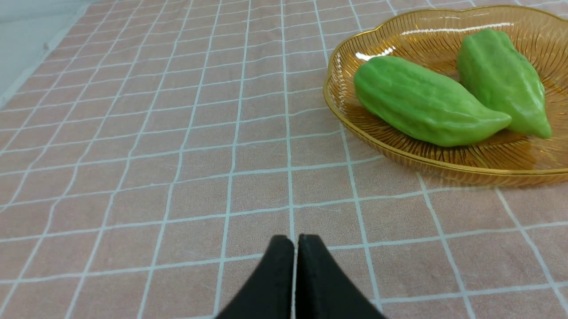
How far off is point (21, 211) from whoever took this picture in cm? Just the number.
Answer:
31.2
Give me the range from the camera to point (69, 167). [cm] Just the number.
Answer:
34.6
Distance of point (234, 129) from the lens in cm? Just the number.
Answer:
36.1
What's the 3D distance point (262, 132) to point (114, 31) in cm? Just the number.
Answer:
32.6
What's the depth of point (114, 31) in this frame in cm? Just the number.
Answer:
54.7
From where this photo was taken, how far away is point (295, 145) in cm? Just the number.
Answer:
33.5
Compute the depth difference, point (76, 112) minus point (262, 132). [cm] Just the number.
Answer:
5.6
